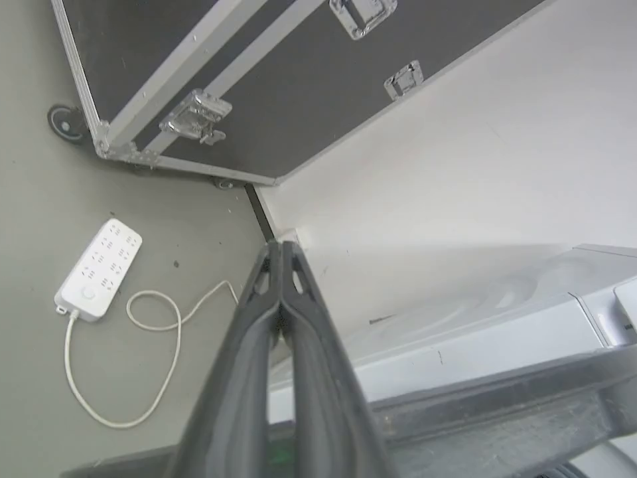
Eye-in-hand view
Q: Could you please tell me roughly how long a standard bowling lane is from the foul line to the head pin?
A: About 18 metres (60 feet)
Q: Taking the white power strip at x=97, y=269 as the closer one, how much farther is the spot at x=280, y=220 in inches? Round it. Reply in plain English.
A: The spot at x=280, y=220 is 28 inches farther back.
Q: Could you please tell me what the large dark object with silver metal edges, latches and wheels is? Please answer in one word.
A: Case
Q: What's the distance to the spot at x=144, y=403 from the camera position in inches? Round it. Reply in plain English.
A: 25 inches, roughly.
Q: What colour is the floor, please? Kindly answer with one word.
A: Grey
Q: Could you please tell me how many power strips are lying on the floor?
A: There is one power strip on the floor.
